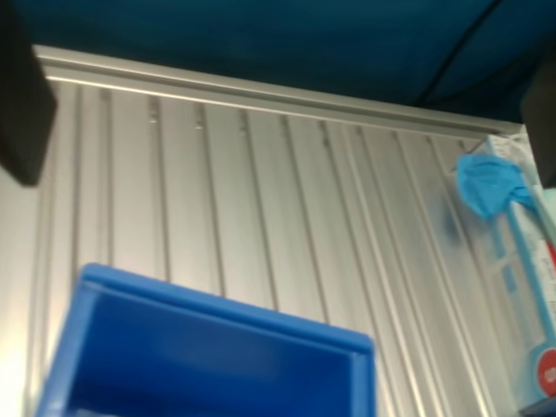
(1) Calculate the distance from the surface at (x=374, y=366) to the blue box @ (x=221, y=347). Answer in a sentence.
Solution: Going straight from the surface at (x=374, y=366) to the blue box @ (x=221, y=347) covers 7.9 centimetres.
(2) What's the length of the vector from the surface at (x=278, y=113) to the surface at (x=298, y=322)? Answer in a sentence.
Solution: A string stretched from the surface at (x=278, y=113) to the surface at (x=298, y=322) would measure 29.6 centimetres.
(3) Determine whether the blue box @ (x=221, y=347) is located at a distance greater than 18 centimetres from the camera.
Solution: yep
(4) From where this photo was taken, how far away is the surface at (x=87, y=47)? Answer in a sentence.
Solution: The surface at (x=87, y=47) has a depth from the camera of 57.7 centimetres.
(5) Is the surface at (x=278, y=113) less than 30 centimetres out from the lens?
Solution: nope
